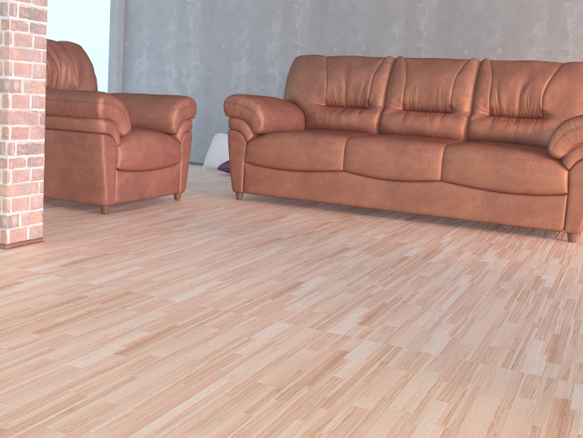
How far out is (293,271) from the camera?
2.76m

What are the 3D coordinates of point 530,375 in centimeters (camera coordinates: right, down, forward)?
(59, 38, 185)

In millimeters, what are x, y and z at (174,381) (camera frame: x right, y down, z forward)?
(-261, 362, 1646)

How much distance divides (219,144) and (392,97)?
1934mm

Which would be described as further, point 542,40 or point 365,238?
point 542,40

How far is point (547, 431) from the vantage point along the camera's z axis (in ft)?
5.04

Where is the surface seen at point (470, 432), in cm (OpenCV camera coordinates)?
(36, 43, 151)

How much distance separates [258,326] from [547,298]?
1133mm

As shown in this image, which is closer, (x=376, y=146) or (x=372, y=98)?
(x=376, y=146)

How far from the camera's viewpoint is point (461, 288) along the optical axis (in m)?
2.69

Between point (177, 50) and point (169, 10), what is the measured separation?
1.22 feet

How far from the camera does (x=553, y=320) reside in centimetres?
235

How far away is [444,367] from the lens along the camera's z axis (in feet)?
6.12

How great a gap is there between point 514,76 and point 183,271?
2.76 meters

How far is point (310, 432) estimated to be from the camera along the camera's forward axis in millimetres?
1448

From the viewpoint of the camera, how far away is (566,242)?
3811mm

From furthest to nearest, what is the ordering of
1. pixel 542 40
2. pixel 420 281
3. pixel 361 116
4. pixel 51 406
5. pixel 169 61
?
pixel 169 61 → pixel 542 40 → pixel 361 116 → pixel 420 281 → pixel 51 406

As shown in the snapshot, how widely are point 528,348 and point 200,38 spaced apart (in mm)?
5052

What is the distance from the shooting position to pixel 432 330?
216cm

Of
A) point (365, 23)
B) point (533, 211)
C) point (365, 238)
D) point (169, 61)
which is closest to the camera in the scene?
point (365, 238)

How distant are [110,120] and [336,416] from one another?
2504mm

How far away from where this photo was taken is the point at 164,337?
1932 millimetres

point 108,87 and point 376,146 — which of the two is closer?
point 376,146
